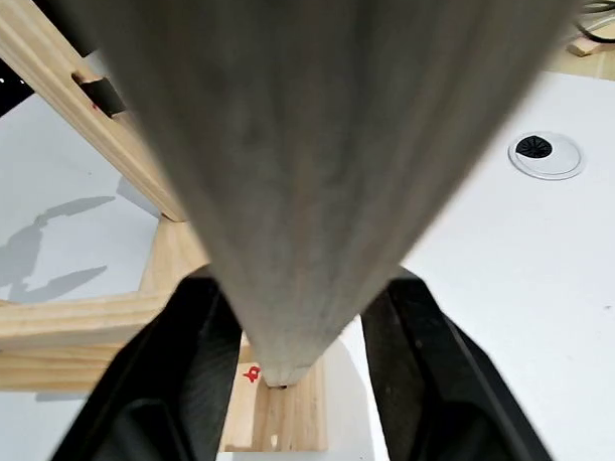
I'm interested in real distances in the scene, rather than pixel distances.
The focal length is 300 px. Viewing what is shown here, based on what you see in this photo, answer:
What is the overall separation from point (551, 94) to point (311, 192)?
0.351 metres

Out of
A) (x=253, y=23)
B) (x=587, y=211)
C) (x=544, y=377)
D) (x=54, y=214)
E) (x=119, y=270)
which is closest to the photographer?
(x=253, y=23)

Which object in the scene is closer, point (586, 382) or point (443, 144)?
point (443, 144)

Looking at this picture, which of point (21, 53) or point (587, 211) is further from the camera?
point (587, 211)

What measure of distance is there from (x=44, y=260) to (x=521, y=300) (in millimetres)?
439

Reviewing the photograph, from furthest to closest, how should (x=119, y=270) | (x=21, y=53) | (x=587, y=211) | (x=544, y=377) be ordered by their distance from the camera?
(x=119, y=270)
(x=587, y=211)
(x=544, y=377)
(x=21, y=53)

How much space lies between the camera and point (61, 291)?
0.293 metres

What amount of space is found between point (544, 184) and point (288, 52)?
0.897ft

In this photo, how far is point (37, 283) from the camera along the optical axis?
0.306 m

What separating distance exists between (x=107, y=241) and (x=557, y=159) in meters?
0.419

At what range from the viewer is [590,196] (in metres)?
0.223

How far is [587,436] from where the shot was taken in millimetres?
153

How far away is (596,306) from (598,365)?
0.036m

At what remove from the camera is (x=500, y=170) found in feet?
0.829

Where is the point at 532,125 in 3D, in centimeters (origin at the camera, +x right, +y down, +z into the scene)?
(19.5, -9.1, 27.0)

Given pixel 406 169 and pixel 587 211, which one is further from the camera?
pixel 587 211

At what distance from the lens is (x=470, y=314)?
7.82 inches

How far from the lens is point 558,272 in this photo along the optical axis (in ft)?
0.658

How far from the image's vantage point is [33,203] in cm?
38.6

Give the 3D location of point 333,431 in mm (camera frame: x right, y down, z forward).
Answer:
(16, 119, 177)

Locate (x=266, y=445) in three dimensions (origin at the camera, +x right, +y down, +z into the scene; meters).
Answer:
(-0.025, 0.128, 0.177)

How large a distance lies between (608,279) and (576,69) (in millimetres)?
223

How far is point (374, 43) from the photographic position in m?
0.034
